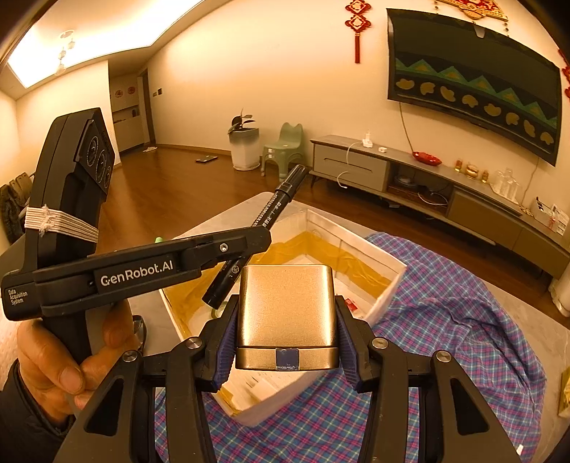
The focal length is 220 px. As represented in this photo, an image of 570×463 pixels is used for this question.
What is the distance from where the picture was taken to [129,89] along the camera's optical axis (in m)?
3.52

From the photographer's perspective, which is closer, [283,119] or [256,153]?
[283,119]

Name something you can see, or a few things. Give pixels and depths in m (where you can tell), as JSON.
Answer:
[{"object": "marker", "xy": [265, 225], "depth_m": 0.164}, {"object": "foam box", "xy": [381, 287]}, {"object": "gold box", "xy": [287, 312], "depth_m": 0.094}, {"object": "plaid cloth", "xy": [450, 323], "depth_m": 0.318}]

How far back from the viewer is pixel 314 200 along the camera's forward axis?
1759 mm

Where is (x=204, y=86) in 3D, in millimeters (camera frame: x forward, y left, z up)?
(2552, 1151, 2097)

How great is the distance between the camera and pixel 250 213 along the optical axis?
0.68 meters

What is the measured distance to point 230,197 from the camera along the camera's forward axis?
73.83 inches

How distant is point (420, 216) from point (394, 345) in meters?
1.79

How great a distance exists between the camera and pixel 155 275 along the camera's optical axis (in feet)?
0.27

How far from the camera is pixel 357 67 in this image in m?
1.38

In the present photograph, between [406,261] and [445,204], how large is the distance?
1.20 metres

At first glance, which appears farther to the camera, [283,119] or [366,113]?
[283,119]

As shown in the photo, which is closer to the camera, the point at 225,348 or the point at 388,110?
the point at 225,348

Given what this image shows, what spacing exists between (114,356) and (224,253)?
0.10 m

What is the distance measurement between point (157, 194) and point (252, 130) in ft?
3.92

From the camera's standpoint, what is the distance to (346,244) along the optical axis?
38.3 centimetres

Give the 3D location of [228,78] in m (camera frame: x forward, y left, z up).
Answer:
(2.238, 0.694, 1.905)

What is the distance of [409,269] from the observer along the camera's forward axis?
1.401ft
